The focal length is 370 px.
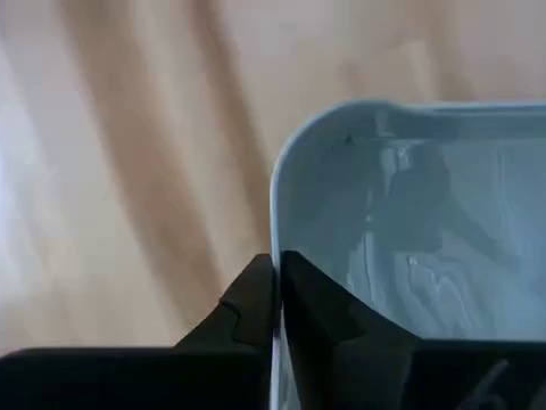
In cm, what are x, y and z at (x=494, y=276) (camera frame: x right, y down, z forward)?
(10.8, 3.5, 18.8)

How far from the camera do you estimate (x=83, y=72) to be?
0.21m

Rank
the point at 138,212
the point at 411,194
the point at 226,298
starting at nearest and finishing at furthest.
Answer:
the point at 226,298 < the point at 411,194 < the point at 138,212

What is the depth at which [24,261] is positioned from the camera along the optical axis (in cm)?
23.3

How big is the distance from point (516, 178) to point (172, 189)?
0.17 m

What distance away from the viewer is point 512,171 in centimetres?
17.8

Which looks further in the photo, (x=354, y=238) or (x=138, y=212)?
(x=138, y=212)

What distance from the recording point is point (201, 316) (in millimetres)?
222

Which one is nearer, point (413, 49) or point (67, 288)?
point (413, 49)

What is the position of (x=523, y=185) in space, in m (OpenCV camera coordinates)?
(0.116, -0.009, 0.180)

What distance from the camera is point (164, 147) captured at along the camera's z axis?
0.21m

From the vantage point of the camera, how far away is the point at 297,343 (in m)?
0.08

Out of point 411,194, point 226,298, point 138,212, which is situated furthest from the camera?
point 138,212

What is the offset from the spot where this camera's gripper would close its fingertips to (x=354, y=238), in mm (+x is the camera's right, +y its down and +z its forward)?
(37, -4, 70)

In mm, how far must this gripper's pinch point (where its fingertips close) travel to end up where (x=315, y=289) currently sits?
30

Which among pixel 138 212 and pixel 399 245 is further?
pixel 138 212

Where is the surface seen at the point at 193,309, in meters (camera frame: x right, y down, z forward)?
(-0.049, 0.064, 0.222)

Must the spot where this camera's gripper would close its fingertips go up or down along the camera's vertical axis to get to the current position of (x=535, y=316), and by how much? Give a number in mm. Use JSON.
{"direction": "down", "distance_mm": 35}

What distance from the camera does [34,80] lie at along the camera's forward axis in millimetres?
213

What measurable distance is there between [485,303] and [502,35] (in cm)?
12.8

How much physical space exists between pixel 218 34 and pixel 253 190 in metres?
0.09

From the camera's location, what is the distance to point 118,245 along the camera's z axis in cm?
22.2

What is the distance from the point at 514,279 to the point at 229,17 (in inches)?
7.71

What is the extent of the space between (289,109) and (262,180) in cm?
4.0

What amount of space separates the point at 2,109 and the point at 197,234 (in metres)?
0.15

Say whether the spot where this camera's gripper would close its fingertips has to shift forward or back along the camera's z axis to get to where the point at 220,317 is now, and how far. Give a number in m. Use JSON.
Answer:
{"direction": "back", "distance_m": 0.044}

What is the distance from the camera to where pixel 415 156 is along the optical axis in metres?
0.18
